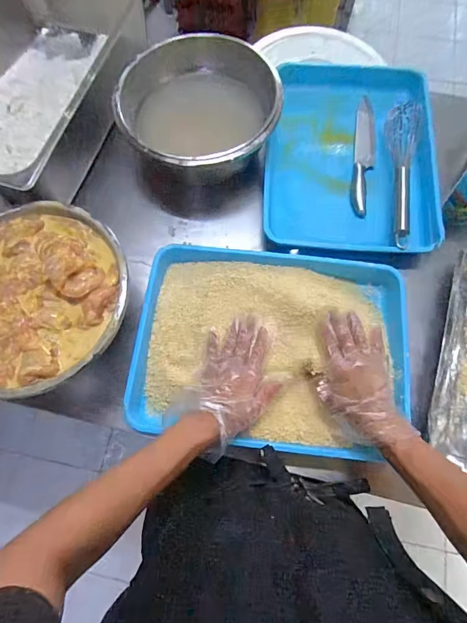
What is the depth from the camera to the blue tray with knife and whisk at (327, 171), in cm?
68.4
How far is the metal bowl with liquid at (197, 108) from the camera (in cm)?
67.5
